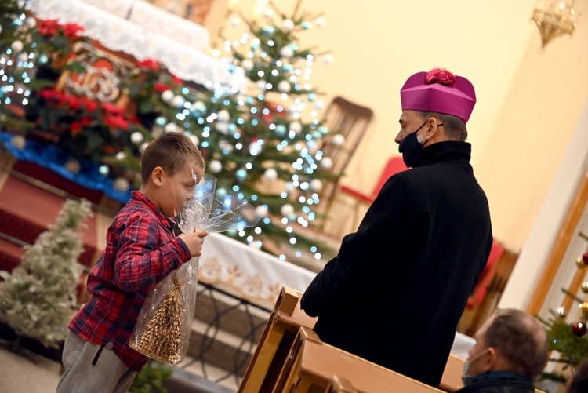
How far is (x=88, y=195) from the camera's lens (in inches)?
505

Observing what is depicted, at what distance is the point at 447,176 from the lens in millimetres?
4095

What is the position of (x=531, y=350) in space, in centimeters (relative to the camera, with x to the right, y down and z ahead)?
(56, 36, 325)

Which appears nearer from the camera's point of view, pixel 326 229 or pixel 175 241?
pixel 175 241

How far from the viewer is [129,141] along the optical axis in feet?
41.4

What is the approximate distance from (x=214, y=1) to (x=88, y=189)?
4346mm

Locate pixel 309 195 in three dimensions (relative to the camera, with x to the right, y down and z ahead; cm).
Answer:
(18, -1, 1595)

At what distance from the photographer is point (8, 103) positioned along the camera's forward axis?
40.8ft

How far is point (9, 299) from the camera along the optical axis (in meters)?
7.84

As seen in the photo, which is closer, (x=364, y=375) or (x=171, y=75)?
(x=364, y=375)

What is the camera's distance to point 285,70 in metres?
12.8

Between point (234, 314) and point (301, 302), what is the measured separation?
252 inches

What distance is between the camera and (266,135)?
12.5 m

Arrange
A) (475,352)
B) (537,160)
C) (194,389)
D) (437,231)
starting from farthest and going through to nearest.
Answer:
(537,160), (194,389), (437,231), (475,352)

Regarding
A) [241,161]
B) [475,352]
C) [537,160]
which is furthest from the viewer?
[537,160]

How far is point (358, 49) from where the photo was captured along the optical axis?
19007mm

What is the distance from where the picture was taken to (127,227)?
4.14m

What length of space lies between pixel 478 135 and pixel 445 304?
15261 millimetres

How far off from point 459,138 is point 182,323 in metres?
1.05

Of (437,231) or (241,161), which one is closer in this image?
(437,231)

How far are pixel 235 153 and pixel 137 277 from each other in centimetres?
858

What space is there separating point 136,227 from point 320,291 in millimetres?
590

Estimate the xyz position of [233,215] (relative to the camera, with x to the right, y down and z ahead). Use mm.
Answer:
(-195, 60, 4448)
